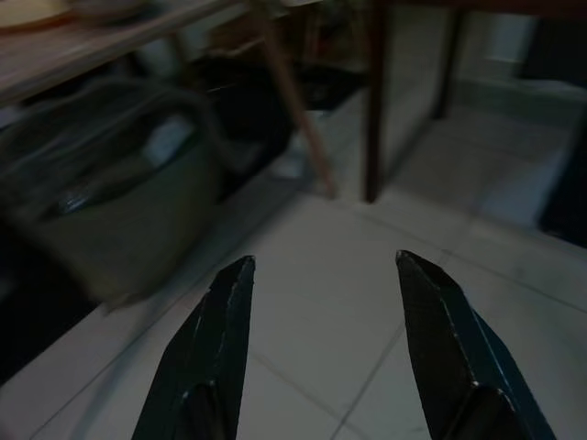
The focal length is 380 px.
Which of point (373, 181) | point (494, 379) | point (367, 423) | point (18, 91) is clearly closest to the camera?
point (494, 379)

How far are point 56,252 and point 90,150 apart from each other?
23.9cm

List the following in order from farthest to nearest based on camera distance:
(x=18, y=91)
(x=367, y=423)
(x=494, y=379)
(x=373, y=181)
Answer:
(x=373, y=181)
(x=367, y=423)
(x=18, y=91)
(x=494, y=379)

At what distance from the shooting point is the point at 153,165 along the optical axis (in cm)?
81.0

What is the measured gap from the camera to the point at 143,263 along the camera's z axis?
0.873 meters

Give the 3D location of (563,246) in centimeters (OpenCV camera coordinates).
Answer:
(69.6, 7.4, 96.9)

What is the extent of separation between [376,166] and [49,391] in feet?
3.166

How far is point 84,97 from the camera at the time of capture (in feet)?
2.963

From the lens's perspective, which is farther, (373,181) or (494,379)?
(373,181)

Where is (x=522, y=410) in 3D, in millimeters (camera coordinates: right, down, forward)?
(38, 32, 62)

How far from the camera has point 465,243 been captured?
1.002 meters

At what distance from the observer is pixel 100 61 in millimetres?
490

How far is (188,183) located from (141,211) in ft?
0.396

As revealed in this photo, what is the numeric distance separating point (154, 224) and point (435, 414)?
838 mm

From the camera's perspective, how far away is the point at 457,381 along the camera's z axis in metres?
0.073

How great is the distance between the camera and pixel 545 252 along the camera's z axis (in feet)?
3.145

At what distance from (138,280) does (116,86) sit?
494mm

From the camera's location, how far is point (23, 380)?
2.826 ft

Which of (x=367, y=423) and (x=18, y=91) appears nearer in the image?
(x=18, y=91)

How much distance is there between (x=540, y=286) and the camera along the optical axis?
0.890 meters

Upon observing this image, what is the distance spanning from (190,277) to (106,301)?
8.25 inches

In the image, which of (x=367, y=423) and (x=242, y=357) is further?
(x=367, y=423)

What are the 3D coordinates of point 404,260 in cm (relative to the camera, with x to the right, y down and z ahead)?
(3.0, 1.2, 10.3)
